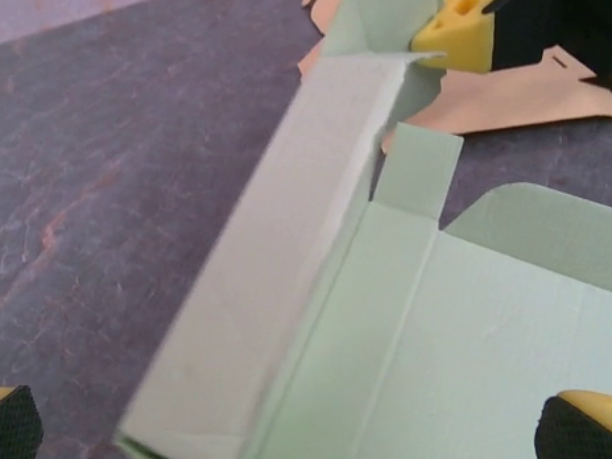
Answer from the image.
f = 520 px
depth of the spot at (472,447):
0.215 m.
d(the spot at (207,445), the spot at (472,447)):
0.137 m.
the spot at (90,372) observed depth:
0.251 m.
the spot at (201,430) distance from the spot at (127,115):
0.341 m.
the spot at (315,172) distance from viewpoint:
0.160 m.
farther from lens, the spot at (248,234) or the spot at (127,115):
The spot at (127,115).
